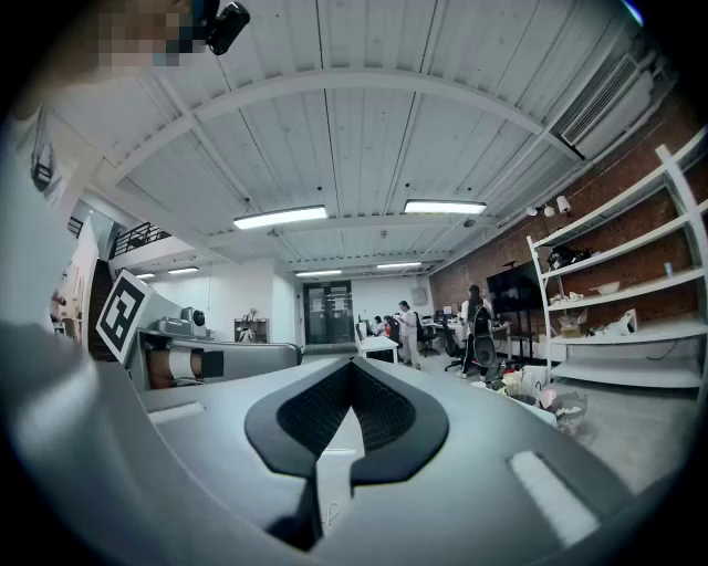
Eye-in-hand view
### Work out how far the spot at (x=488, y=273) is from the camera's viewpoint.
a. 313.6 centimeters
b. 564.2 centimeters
a.

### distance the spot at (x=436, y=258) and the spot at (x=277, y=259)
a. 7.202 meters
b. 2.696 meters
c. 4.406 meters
c.

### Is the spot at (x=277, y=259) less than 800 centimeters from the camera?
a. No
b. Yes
b.

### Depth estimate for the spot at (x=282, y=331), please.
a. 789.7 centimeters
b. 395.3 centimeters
b.

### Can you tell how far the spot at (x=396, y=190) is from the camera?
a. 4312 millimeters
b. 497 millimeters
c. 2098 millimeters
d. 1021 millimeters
c.

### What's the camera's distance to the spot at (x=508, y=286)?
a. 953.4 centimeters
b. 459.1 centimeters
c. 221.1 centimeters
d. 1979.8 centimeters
c.

